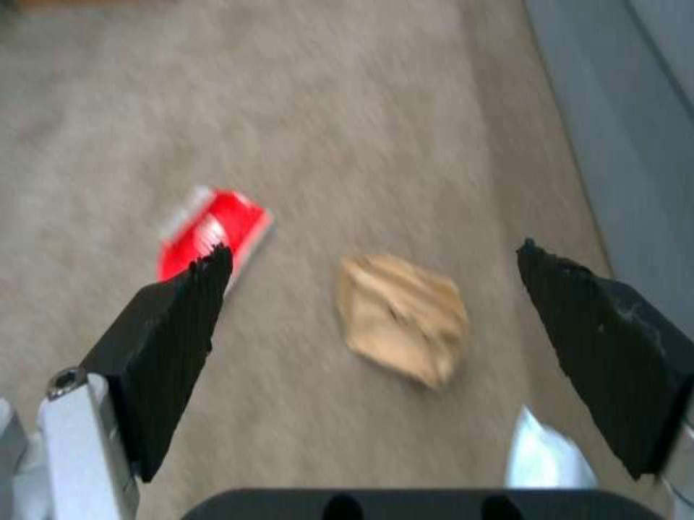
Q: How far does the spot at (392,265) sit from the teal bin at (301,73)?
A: teal bin not visible
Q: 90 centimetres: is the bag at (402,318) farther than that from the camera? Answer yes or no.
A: no
